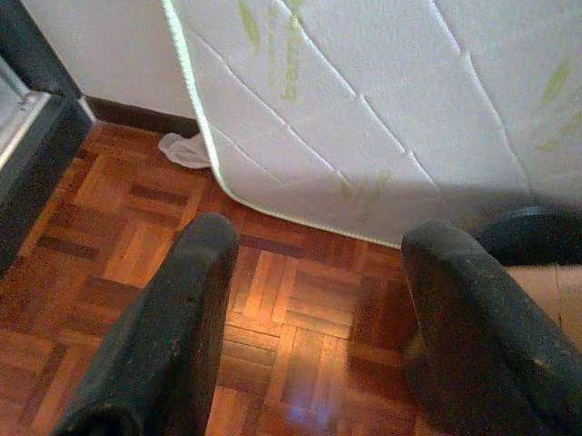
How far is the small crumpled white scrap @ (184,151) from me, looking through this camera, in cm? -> 78.5cm
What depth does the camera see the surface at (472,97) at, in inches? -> 14.2in
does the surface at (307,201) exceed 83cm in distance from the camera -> Nope
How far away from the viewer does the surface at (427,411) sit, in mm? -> 610mm
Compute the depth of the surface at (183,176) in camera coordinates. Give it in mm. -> 783mm
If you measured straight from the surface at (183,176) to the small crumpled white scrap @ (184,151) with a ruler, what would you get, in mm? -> 55mm
